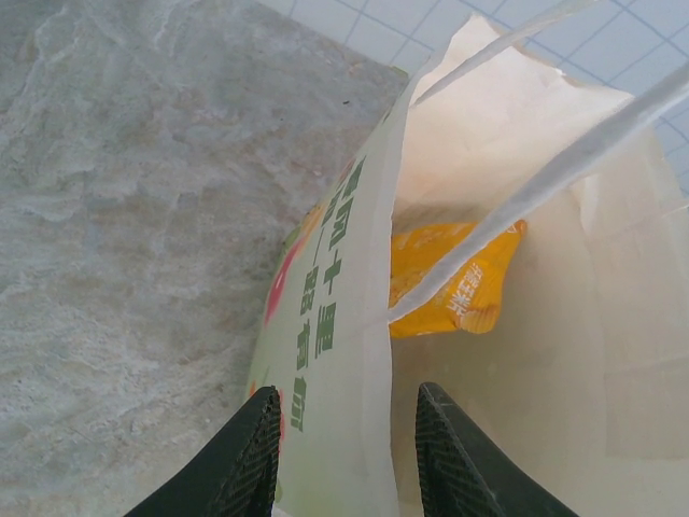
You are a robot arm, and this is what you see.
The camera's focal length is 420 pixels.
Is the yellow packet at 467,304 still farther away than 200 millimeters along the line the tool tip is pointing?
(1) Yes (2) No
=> (2)
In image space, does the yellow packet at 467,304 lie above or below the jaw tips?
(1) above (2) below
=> (1)
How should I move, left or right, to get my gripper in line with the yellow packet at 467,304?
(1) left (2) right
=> (2)
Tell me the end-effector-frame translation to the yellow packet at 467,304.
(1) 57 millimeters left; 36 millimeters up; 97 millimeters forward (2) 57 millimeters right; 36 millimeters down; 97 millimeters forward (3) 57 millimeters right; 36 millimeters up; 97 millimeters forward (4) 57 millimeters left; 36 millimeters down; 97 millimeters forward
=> (2)
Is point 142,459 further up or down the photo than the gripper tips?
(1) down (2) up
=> (1)
